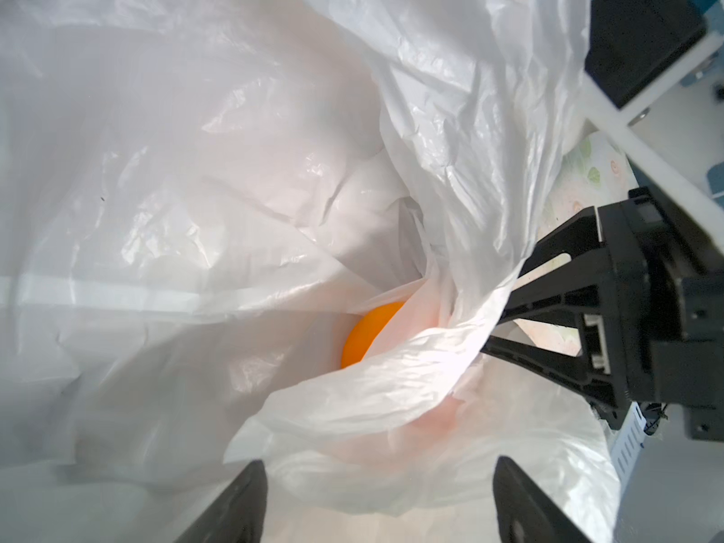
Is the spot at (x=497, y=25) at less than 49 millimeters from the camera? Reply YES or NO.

NO

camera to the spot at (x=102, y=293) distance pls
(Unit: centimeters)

I'd say 13.8 centimeters.

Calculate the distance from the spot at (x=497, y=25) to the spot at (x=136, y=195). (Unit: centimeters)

The distance is about 15.9 centimeters.

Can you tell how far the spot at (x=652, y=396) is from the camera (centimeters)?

I'd estimate 11.4 centimeters.

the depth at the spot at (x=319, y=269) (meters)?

Estimated at 0.185 meters.

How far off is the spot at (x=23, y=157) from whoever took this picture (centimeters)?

That's 13.6 centimeters.

